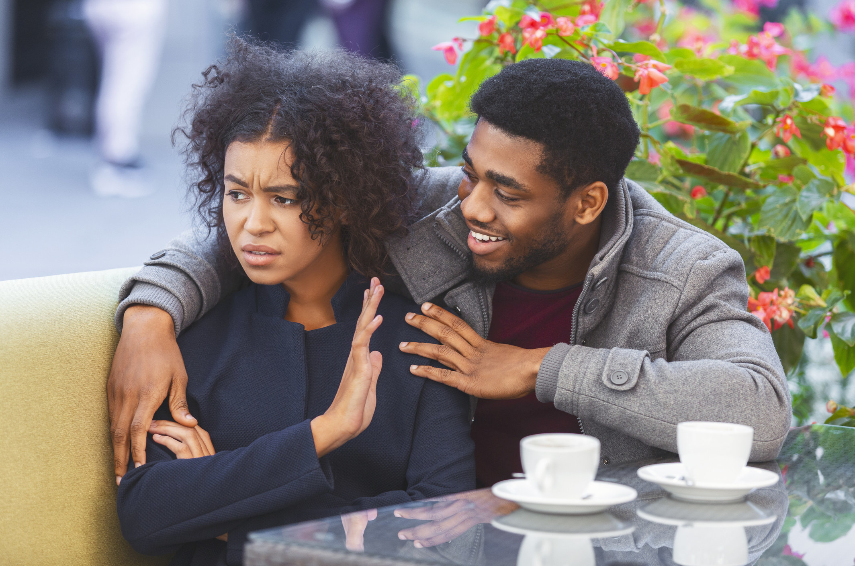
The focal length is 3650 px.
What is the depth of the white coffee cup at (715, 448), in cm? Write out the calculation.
Opposite edges: (677, 446), (751, 446)
Real size ≈ 9.1 cm
Apparent size = 751 - 677 = 74 px
Depth = focal length * real size / apparent size = 3650 * 9.1 / 74 = 448.9 cm
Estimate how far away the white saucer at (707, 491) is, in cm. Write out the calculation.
Opposite edges: (637, 474), (778, 481)
Real size ≈ 17.4 cm
Apparent size = sqrt((778 - 637)^2 + (481 - 474)^2) = 141 px
Depth = focal length * real size / apparent size = 3650 * 17.4 / 141 = 450.4 cm
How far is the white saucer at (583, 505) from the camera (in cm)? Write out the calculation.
Opposite edges: (493, 493), (636, 497)
Real size ≈ 17.5 cm
Apparent size = sqrt((636 - 493)^2 + (497 - 493)^2) = 143 px
Depth = focal length * real size / apparent size = 3650 * 17.5 / 143 = 446.7 cm
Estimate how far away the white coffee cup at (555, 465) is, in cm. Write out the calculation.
Opposite edges: (521, 460), (599, 460)
Real size ≈ 9.5 cm
Apparent size = 599 - 521 = 78 px
Depth = focal length * real size / apparent size = 3650 * 9.5 / 78 = 444.6 cm
